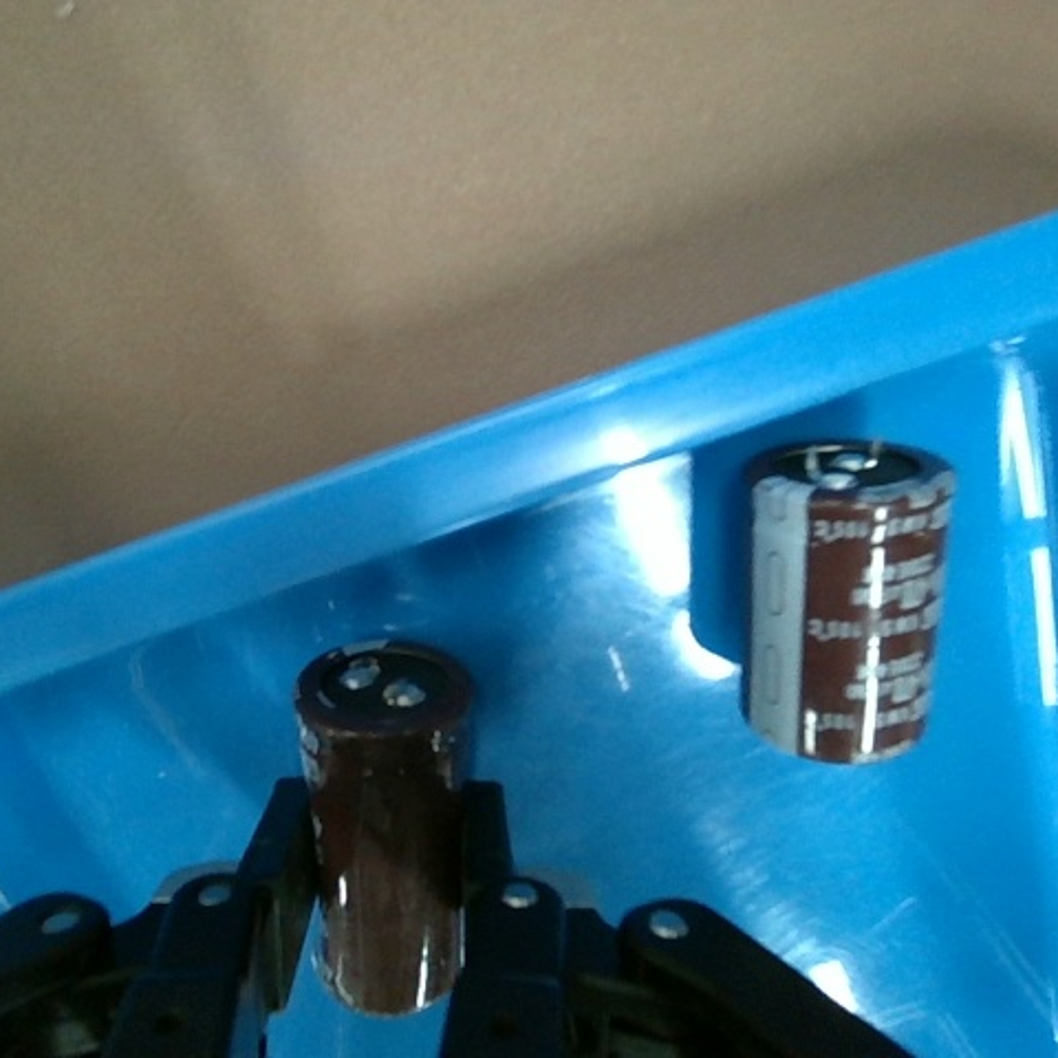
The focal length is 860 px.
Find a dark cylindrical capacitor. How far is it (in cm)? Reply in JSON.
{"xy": [847, 512], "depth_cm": 12.3}
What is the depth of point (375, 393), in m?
0.14
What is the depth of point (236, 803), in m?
0.17
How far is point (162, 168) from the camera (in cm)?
12.8
